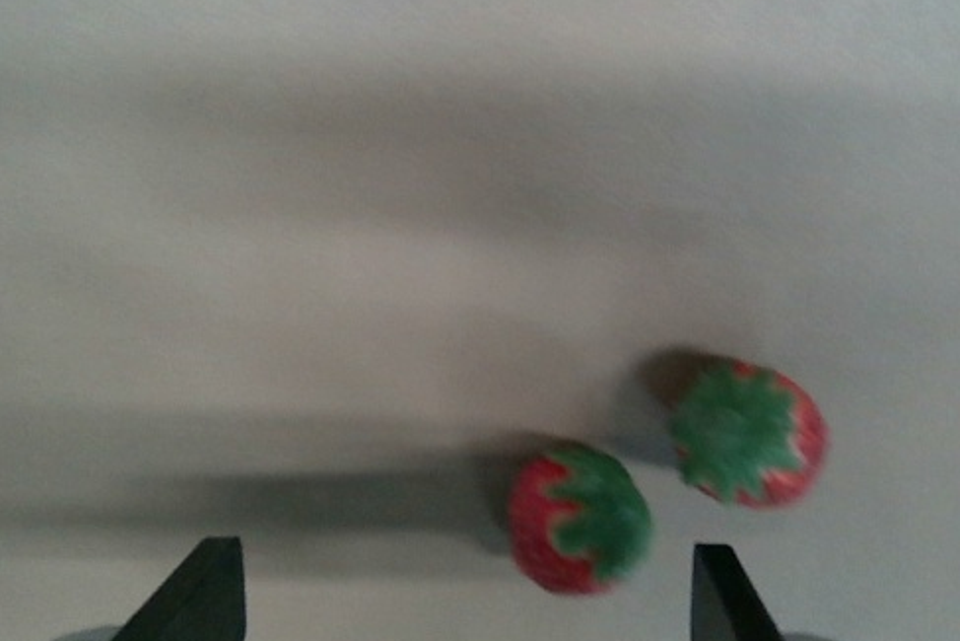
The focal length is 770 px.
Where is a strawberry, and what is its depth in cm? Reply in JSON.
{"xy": [580, 517], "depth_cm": 15.7}
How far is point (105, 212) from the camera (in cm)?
14.3
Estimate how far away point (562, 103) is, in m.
0.15
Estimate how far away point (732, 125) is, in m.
0.16
